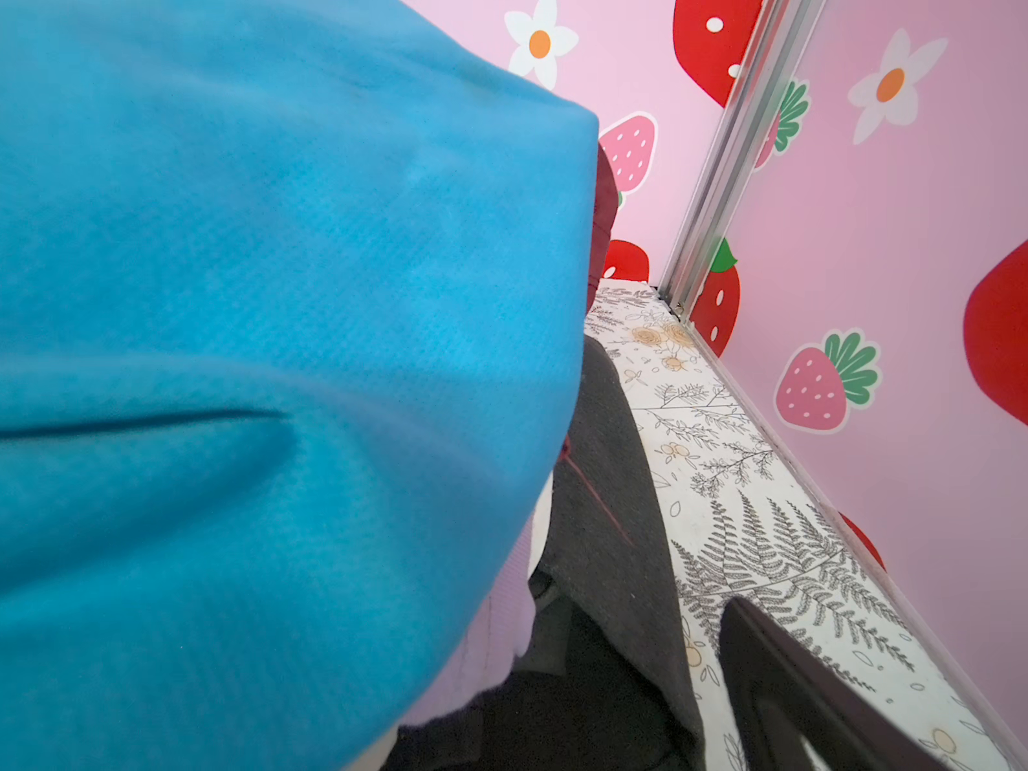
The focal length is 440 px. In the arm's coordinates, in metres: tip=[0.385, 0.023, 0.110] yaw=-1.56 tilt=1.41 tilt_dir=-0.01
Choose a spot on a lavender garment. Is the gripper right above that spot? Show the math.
Lavender garment: pixel (477, 667)
Spot straight below the gripper: (488, 677)
Offset right in the image ≈ -0.003 m
Offset up in the image ≈ 0.001 m
Image right, in the arm's axes = (cos(yaw), sin(yaw)) = (cos(-1.56), sin(-1.56)) = (0.011, -1.000)
Image up, in the arm's axes = (-sin(yaw), cos(yaw)) = (1.000, 0.011)
Move = offset right * image right + offset up * image up = -0.003 * (0.011, -1.000) + 0.001 * (1.000, 0.011) = (0.001, 0.003) m
Goal = tip + move = (0.385, 0.023) + (0.001, 0.003) = (0.386, 0.026) m
Distance to move = sqrt(0.001^2 + 0.003^2) = 0.003 m
Lined up (within 0.02 m)? 0.003 < 0.02, so yes
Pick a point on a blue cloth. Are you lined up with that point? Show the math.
Blue cloth: pixel (244, 217)
Spot straight below the gripper: (488, 677)
Offset right in the image ≈ -0.049 m
Offset up in the image ≈ 0.019 m
Image right, in the arm's axes = (cos(yaw), sin(yaw)) = (cos(-1.56), sin(-1.56)) = (0.011, -1.000)
Image up, in the arm's axes = (-sin(yaw), cos(yaw)) = (1.000, 0.011)
Move = offset right * image right + offset up * image up = -0.049 * (0.011, -1.000) + 0.019 * (1.000, 0.011) = (0.018, 0.049) m
Goal = tip + move = (0.385, 0.023) + (0.018, 0.049) = (0.403, 0.072) m
Distance to move = sqrt(0.018^2 + 0.049^2) = 0.052 m
Lined up (within 0.02 m)? 0.052 >= 0.02, so no
